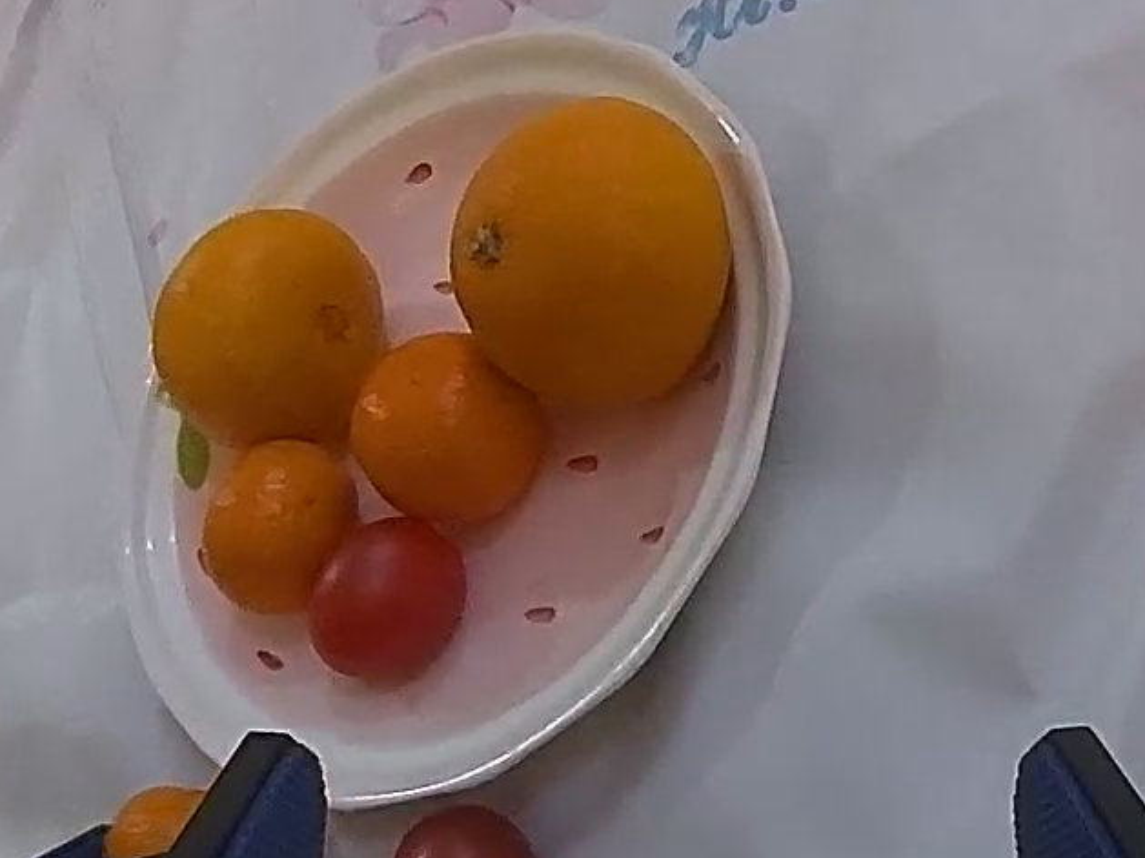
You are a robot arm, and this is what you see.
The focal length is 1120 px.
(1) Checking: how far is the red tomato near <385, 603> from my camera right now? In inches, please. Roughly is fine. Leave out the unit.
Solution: 9
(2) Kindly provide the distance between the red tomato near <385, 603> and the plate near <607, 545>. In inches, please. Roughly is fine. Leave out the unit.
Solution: 2
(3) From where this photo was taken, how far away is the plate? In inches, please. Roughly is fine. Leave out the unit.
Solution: 10
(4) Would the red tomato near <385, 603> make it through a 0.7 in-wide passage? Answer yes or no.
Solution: No
